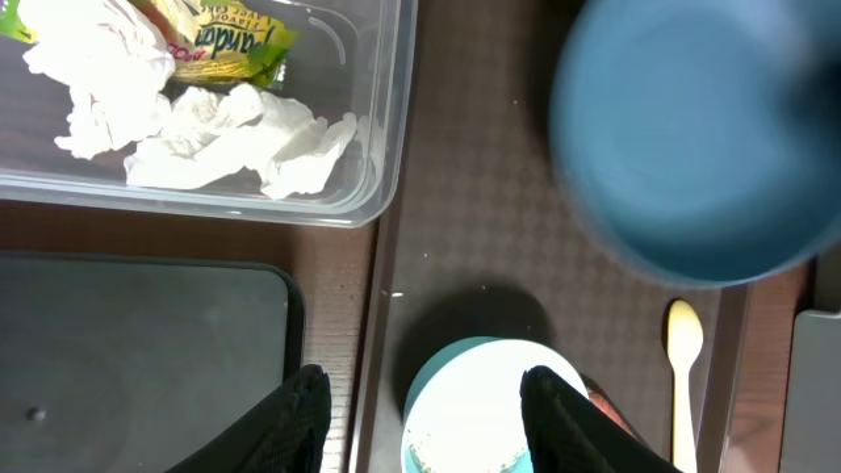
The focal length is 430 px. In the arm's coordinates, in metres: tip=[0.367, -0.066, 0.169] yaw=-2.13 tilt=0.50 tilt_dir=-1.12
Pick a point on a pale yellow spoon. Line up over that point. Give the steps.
Pale yellow spoon: at (685, 333)
Where the gripper would land: (341, 281)
Gap right in the picture ≈ 0.262 m
Gap up in the picture ≈ -0.048 m
Picture right, in the arm's axes = (cos(yaw), sin(yaw)) = (cos(-2.13), sin(-2.13)) = (-0.531, -0.848)
Picture up, in the arm's axes = (-sin(yaw), cos(yaw)) = (0.848, -0.531)
Move = gap right × picture right + gap up × picture up = 0.262 × (-0.531, -0.848) + (-0.048) × (0.848, -0.531) = (-0.180, -0.197) m
New position = tip + move = (0.367, -0.066) + (-0.180, -0.197) = (0.187, -0.263) m
Length of the move = √((-0.180)² + (-0.197)²) = 0.267 m
Lined up to begin with (within 0.02 m)? 0.267 ≥ 0.02, so no
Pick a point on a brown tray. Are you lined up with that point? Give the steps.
Brown tray: at (492, 268)
Where the gripper would land: (341, 281)
Gap right in the picture ≈ 0.100 m
Gap up in the picture ≈ 0.006 m
Picture right, in the arm's axes = (cos(yaw), sin(yaw)) = (cos(-2.13), sin(-2.13)) = (-0.531, -0.848)
Picture up, in the arm's axes = (-sin(yaw), cos(yaw)) = (0.848, -0.531)
Move = gap right × picture right + gap up × picture up = 0.100 × (-0.531, -0.848) + 0.006 × (0.848, -0.531) = (-0.048, -0.088) m
New position = tip + move = (0.367, -0.066) + (-0.048, -0.088) = (0.319, -0.154) m
Length of the move = √((-0.048)² + (-0.088)²) = 0.100 m
Lined up (within 0.02 m)? 0.100 ≥ 0.02, so no
